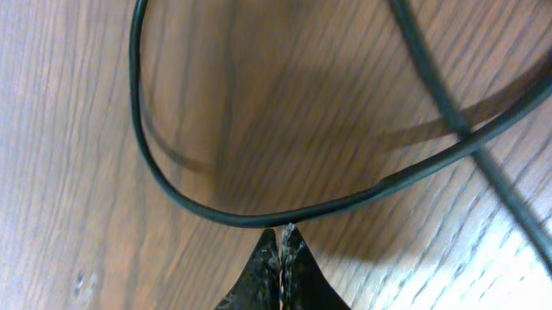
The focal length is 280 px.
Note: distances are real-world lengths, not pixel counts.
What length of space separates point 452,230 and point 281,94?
7.9 centimetres

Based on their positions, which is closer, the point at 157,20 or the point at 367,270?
the point at 367,270

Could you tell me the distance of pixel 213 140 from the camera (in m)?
0.130

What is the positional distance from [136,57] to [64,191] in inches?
3.94

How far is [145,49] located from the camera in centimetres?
14.0

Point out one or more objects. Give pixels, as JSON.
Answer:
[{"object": "black cable", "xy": [214, 212]}]

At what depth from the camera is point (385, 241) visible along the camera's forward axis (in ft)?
0.346

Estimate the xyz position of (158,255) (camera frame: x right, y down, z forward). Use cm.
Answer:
(-6.2, 5.3, 14.9)

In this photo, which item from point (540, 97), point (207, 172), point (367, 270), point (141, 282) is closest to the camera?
point (540, 97)

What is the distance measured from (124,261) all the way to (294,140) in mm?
123

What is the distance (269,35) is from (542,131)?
9.8 centimetres

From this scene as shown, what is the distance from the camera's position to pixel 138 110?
143mm

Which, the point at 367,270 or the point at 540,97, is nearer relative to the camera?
the point at 540,97

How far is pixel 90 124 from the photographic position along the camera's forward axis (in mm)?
160

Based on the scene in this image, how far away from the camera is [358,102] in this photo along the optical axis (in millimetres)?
105

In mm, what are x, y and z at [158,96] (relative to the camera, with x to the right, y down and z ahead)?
(-59, -29, 140)

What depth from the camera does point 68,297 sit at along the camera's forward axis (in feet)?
0.592

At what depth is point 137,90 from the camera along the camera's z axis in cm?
14.3
